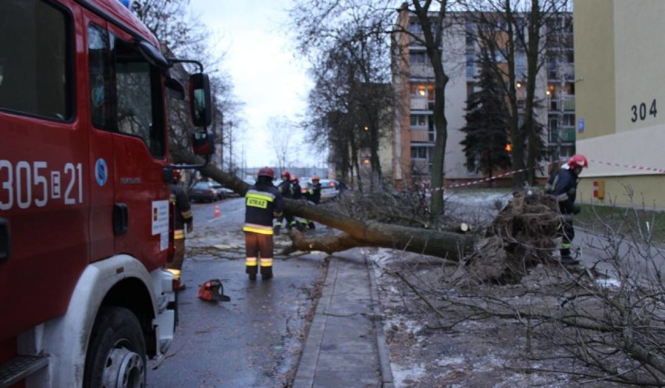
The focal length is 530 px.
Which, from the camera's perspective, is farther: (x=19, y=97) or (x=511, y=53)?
(x=511, y=53)

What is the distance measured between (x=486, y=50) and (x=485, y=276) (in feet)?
73.6

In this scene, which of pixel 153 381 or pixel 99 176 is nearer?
pixel 99 176

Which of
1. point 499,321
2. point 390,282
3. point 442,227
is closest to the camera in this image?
point 499,321

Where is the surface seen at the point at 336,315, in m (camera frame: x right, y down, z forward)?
(0.05, 1.36, 5.93)

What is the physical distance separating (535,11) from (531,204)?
54.5 feet

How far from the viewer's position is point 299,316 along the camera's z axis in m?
6.28

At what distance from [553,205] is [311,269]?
423 cm

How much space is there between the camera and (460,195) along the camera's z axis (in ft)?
63.9

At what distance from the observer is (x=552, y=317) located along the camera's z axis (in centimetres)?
390

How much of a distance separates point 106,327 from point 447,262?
6.24 m

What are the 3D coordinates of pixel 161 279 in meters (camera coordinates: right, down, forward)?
(-1.22, 0.61, 3.76)

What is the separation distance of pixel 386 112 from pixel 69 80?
105 ft

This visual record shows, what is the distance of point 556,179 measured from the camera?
852 cm

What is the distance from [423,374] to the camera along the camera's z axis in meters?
4.11

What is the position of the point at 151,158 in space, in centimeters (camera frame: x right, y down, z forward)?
(-121, -23, 354)

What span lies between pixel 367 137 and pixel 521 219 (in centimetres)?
2897

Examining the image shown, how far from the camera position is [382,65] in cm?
2661

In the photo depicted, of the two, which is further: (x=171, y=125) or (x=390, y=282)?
(x=171, y=125)

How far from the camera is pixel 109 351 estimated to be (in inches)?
105

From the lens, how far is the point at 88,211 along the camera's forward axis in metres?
2.57

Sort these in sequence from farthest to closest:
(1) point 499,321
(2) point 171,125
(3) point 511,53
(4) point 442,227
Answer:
(3) point 511,53 → (2) point 171,125 → (4) point 442,227 → (1) point 499,321

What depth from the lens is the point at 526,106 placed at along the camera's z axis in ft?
80.0
